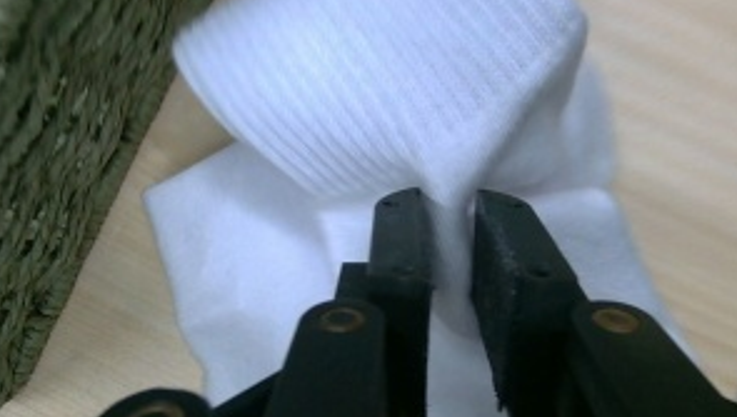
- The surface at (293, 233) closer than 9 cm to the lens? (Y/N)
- N
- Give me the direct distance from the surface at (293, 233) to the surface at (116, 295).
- Approximately 6.5 cm
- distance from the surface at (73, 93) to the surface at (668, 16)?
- Approximately 16.6 cm
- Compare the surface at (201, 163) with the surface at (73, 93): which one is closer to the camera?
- The surface at (73, 93)
